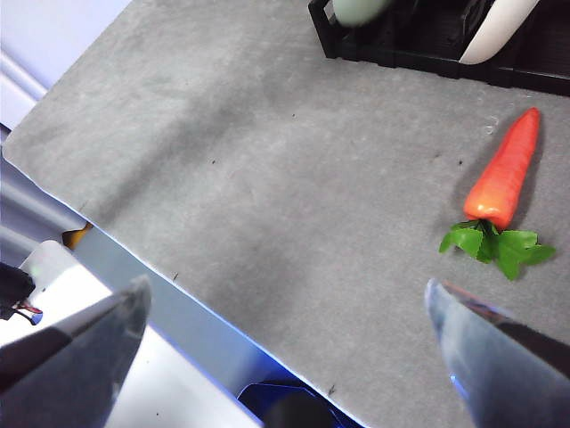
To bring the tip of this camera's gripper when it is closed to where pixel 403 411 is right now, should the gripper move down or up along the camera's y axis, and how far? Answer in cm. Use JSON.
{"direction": "down", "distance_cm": 13.0}

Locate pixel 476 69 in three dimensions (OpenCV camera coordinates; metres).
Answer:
(0.194, -0.151, 0.427)

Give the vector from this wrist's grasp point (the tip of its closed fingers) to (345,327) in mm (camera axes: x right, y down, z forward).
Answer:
(48, 78, 231)

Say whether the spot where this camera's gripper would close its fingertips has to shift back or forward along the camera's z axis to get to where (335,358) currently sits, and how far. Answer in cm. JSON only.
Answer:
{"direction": "forward", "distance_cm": 22.1}

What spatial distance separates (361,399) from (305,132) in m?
0.30

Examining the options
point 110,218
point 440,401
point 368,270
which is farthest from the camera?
point 110,218

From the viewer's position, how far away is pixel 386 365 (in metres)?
0.34

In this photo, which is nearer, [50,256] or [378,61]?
[378,61]

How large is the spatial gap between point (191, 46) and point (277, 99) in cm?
24.0

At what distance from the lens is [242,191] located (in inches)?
19.08

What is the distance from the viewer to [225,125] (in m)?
0.55

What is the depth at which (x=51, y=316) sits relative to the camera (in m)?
0.50

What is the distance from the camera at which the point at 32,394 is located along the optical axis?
7.8 cm

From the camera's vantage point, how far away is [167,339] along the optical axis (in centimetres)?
43.6

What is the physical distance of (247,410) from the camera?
369 mm

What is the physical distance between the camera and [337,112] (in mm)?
489

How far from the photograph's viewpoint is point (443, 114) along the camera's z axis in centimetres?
43.3

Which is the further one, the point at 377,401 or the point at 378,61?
the point at 378,61

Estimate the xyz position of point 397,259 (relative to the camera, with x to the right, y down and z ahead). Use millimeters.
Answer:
(99, 43, 377)

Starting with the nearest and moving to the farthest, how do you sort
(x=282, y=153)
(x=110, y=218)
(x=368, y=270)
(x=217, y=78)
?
(x=368, y=270), (x=282, y=153), (x=110, y=218), (x=217, y=78)

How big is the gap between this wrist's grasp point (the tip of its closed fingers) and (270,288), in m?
0.28

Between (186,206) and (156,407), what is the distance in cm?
22.8

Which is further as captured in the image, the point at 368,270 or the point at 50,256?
the point at 50,256

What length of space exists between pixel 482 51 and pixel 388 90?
121mm

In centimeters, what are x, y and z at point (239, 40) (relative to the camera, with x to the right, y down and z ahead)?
(-8.4, -27.2, 63.6)

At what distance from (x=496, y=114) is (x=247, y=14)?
0.44 metres

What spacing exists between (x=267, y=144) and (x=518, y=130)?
0.28m
